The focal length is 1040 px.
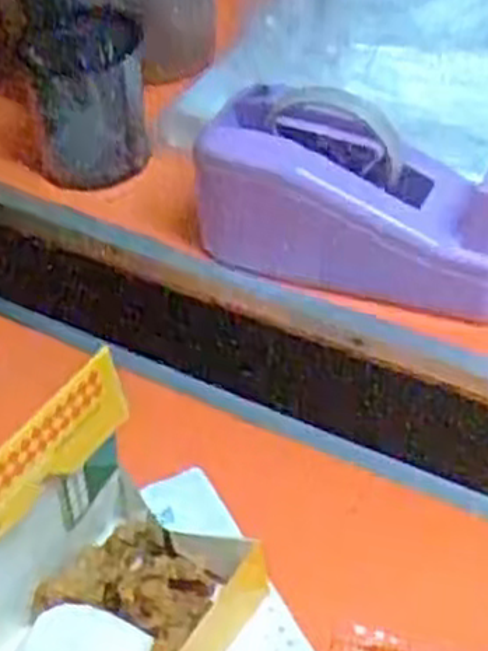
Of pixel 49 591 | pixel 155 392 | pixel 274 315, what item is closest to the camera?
pixel 49 591

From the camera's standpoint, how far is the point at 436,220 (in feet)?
2.016

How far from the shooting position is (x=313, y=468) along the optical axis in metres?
0.681

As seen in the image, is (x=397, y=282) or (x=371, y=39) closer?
(x=397, y=282)

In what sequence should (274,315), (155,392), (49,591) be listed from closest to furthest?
(49,591), (274,315), (155,392)

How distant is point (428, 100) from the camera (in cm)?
70.5

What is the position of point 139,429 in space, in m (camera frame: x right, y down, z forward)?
(-0.074, 0.073, 0.735)

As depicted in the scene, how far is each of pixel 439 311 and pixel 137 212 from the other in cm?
21.4

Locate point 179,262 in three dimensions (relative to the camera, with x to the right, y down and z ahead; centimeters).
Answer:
(-4.2, -4.1, 68.7)

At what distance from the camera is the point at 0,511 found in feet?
1.671

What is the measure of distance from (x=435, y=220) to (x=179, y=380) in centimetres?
21.6

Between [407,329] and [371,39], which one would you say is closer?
[407,329]

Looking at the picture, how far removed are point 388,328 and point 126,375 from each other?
20.0cm

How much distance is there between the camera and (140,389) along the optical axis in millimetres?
734

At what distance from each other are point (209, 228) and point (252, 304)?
0.060m

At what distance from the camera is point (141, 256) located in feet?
2.288

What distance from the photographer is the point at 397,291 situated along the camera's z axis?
642mm

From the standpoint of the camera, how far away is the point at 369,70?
2.237 ft

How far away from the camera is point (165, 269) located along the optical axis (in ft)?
2.259

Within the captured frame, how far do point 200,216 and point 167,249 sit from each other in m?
0.032

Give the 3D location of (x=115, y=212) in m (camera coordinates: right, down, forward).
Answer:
(-0.089, -0.078, 0.721)

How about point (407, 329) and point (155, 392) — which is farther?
point (155, 392)

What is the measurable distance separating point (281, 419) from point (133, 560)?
0.480 ft
